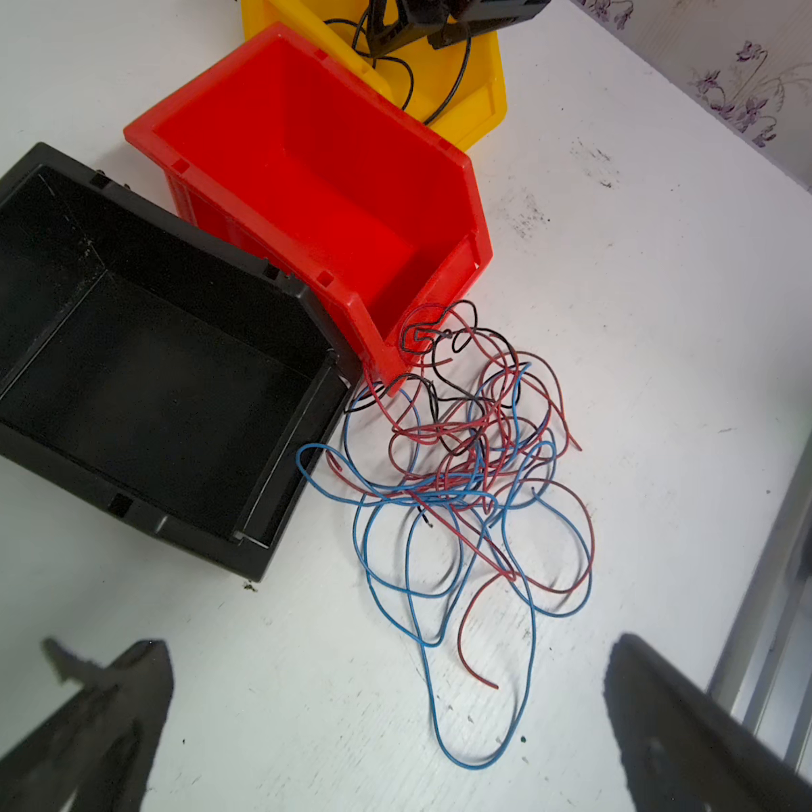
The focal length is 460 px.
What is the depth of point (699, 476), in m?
0.316
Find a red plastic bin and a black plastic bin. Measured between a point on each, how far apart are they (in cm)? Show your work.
Red plastic bin: pixel (305, 170), depth ≈ 33.1 cm
Black plastic bin: pixel (79, 331), depth ≈ 26.2 cm
Gap across the image ≈ 16.7 cm
Depth gap = 33.1 - 26.2 = 6.9 cm
Straight-line distance = √(gap across the image² + depth gap²) = √(16.7² + 6.9²) = 18.1 cm
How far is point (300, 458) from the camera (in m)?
0.216
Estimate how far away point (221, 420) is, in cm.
26.2
